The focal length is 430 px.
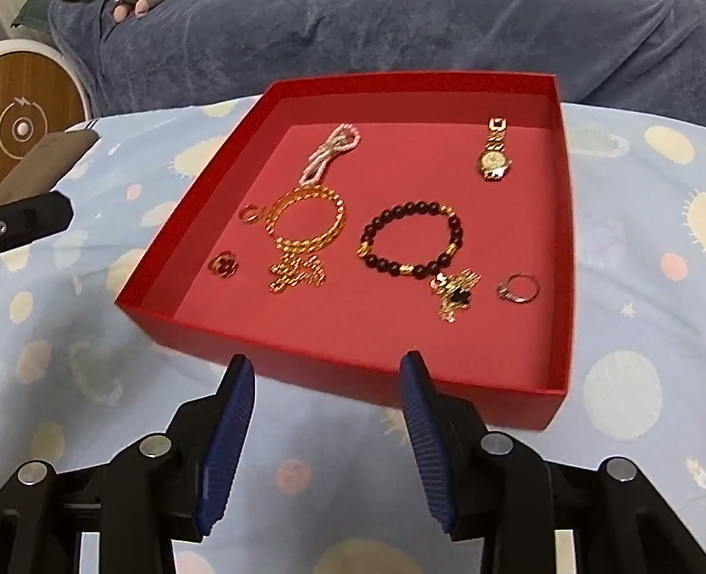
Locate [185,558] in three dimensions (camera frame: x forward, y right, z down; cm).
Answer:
(18.0, -8.3, 14.4)

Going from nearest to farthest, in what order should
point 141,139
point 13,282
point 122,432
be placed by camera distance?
point 122,432, point 13,282, point 141,139

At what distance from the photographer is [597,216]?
24.8 cm

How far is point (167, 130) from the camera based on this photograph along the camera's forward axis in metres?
0.43

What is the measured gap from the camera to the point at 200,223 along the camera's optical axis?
0.29 metres

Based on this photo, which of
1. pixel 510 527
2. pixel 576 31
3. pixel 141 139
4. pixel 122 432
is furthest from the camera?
pixel 576 31

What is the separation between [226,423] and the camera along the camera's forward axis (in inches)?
3.49

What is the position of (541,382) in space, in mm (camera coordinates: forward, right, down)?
(198, 94, 49)

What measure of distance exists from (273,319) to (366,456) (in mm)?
104

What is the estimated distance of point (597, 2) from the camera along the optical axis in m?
0.52

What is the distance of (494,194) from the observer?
0.910ft

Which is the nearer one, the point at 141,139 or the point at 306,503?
the point at 306,503

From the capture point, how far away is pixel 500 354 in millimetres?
213

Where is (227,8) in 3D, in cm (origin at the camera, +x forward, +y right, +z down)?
(77.5, -26.9, -60.8)

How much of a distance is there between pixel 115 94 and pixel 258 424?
3.886ft

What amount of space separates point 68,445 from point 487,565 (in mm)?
280

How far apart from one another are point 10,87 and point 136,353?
107.8cm

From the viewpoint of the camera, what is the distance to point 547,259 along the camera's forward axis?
0.24 m

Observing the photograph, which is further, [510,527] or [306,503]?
[306,503]

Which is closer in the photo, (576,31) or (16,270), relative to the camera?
(16,270)

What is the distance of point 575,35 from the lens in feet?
1.86

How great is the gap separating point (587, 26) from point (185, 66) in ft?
2.88

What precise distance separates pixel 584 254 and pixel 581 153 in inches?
3.91
